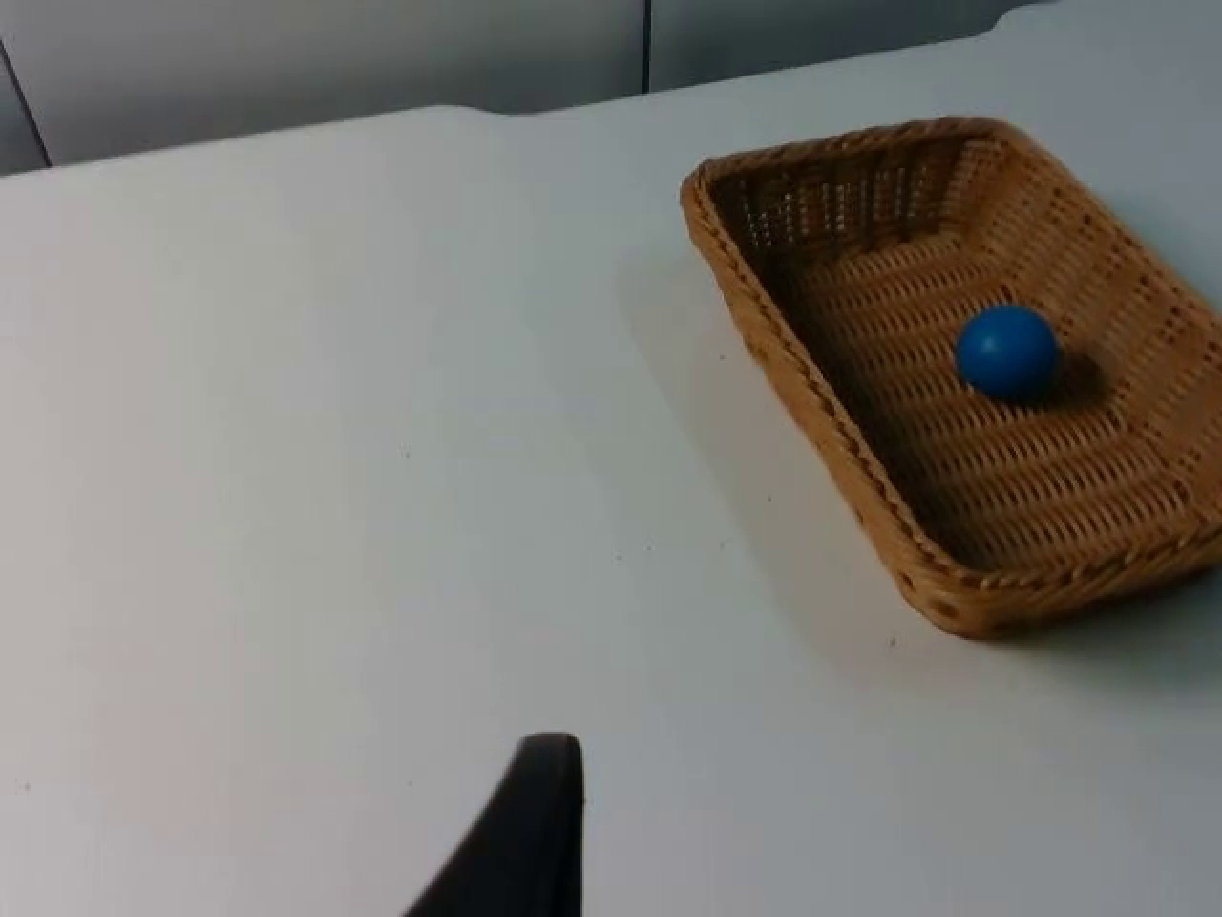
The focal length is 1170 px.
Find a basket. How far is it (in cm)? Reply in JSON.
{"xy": [854, 247], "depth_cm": 64.3}
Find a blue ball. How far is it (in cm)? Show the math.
Location: (1007, 344)
Edge pixels: (1006, 306), (1006, 400)
Apparent size = 400 − 306 = 94 px
Physical size ≈ 4.4 cm
Depth = focal length × physical size ÷ apparent size = 1170 × 4.4 ÷ 94 = 54.8 cm
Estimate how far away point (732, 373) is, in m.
0.59
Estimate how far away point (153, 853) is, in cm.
41.7
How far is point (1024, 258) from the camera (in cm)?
61.8
